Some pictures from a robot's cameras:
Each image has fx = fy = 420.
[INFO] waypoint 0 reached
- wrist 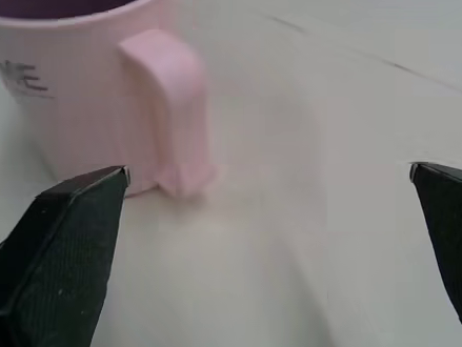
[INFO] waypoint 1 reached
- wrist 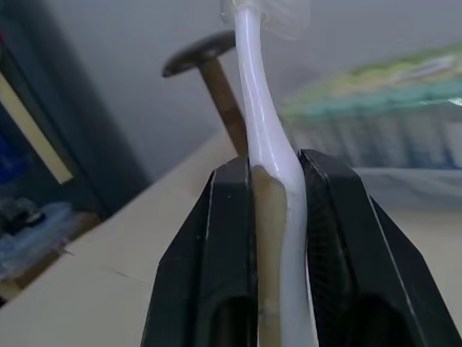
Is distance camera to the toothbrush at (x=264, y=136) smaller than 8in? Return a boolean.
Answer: True
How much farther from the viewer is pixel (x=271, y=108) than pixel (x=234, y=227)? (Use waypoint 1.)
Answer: 1.1in
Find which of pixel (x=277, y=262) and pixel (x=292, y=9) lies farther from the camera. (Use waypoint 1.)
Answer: Pixel (x=292, y=9)
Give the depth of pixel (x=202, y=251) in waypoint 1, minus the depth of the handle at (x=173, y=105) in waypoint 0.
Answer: -3.4in
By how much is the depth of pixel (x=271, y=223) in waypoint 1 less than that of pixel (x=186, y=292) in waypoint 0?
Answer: 3.9in
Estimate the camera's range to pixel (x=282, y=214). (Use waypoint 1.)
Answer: 3.0in
